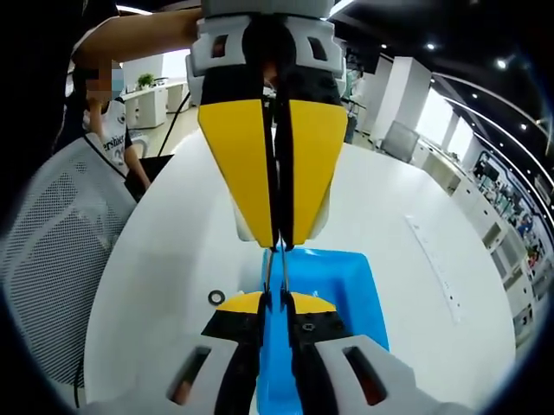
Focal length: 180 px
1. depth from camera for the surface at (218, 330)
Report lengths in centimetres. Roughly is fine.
7 cm.
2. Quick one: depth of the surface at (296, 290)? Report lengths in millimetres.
205 mm.
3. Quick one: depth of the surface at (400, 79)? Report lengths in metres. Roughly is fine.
2.46 m.
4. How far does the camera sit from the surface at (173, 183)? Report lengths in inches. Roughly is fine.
12 in.
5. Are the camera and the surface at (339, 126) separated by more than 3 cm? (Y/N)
Y.
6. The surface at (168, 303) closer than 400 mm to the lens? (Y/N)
Y.
